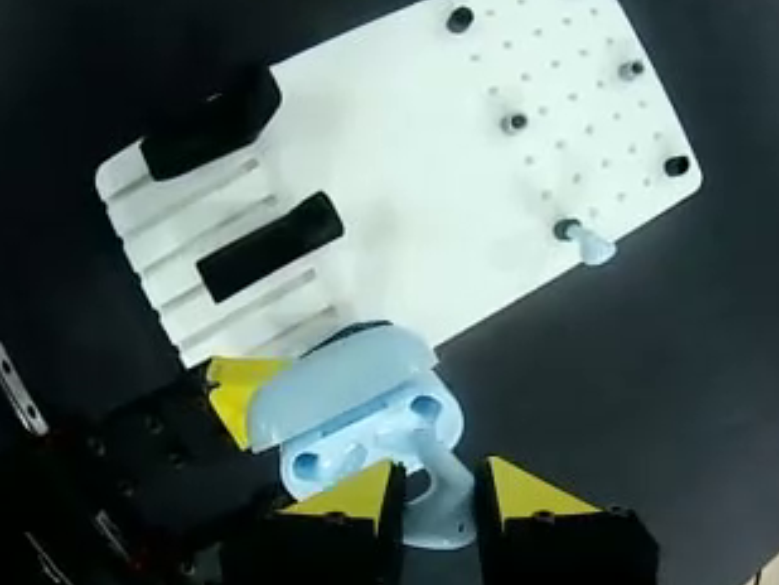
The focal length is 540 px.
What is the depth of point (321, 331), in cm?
24.7
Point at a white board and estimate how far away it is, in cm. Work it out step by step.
Pixel: (389, 124)
Edge pixels: (326, 43), (480, 321)
Apparent size = √((480 − 326)² + (321 − 43)²) = 318 px
Physical size ≈ 15.8 cm
Depth = focal length × physical size ÷ apparent size = 540 × 15.8 ÷ 318 = 26.8 cm
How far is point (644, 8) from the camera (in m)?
0.29
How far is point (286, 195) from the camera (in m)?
0.24
